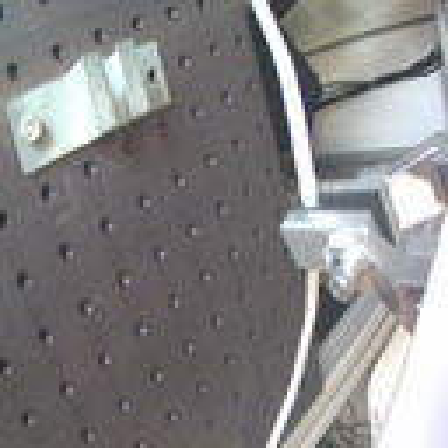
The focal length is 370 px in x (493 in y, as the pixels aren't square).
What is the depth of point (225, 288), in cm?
24.6
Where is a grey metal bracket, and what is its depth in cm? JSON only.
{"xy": [50, 120], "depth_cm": 16.9}
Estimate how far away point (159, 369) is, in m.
0.22
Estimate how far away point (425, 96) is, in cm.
78.8
